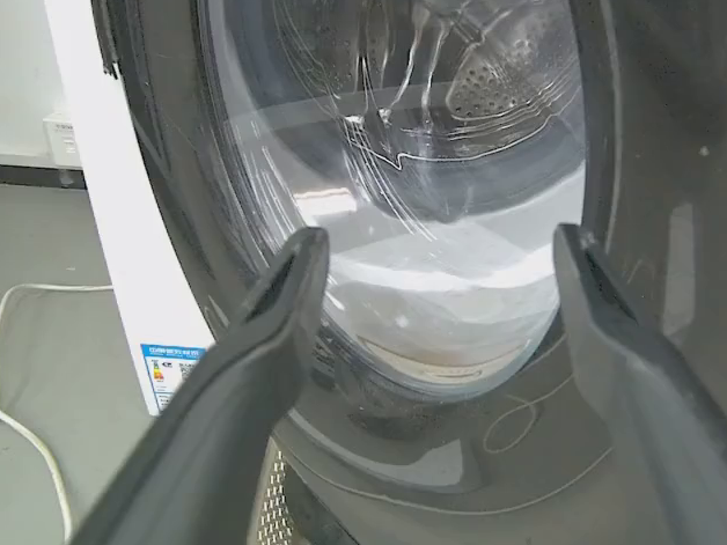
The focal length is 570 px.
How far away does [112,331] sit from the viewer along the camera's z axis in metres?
0.871

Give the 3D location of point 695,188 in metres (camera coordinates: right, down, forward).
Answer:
(0.072, -0.018, 0.113)

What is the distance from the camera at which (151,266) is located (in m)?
0.572

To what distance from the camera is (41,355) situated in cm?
83.8

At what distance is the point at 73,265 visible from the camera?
1001mm

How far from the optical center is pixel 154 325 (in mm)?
618

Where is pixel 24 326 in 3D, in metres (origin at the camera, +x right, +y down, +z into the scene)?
(-0.476, 0.074, 0.886)

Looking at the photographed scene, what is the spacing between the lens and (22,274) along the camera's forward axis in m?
0.986

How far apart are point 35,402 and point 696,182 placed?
0.830 m

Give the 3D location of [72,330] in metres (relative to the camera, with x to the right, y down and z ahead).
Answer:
(-0.407, 0.079, 0.877)

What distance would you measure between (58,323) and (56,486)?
0.288 metres

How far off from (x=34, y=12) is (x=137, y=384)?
69.4cm

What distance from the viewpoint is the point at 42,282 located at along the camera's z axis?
969 millimetres

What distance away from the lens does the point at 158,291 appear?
58.8cm

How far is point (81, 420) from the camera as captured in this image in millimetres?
747
